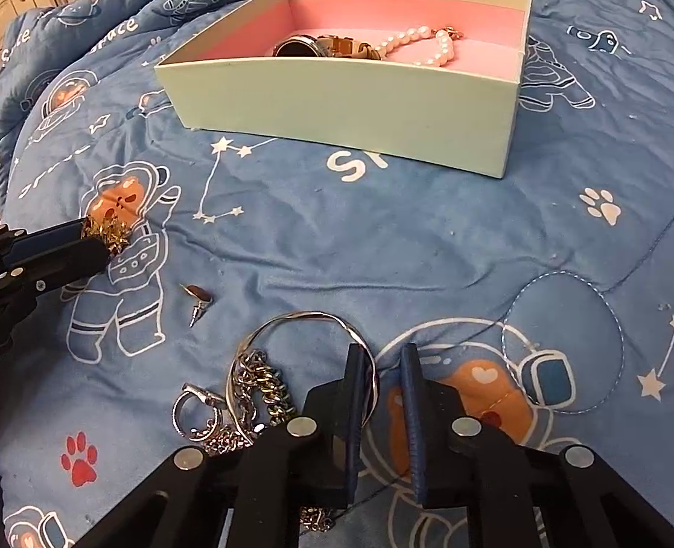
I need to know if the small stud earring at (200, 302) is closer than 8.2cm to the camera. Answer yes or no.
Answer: no
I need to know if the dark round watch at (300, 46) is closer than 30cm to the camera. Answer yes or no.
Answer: yes
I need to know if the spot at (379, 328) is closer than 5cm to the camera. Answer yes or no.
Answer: no
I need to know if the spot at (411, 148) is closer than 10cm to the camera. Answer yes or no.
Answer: no
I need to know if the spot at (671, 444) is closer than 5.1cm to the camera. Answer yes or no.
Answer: no
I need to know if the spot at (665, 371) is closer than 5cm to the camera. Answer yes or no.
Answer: no
